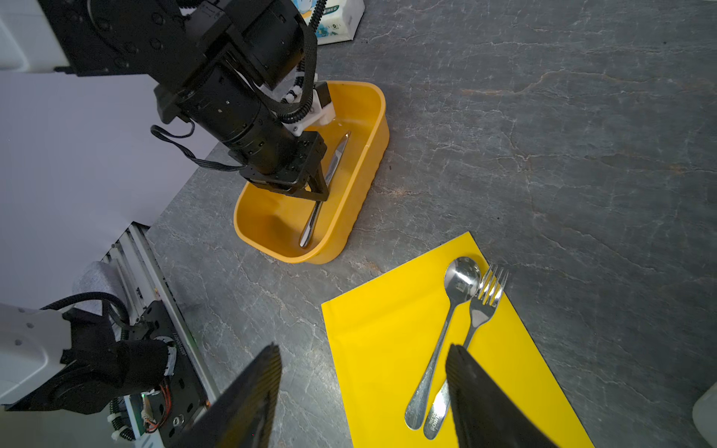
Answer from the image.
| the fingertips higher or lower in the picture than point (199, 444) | Higher. |
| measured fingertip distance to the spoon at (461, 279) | 19.4 centimetres. |
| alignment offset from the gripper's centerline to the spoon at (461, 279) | Right by 10.5 centimetres, down by 8.4 centimetres. |
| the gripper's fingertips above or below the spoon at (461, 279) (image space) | Below. |
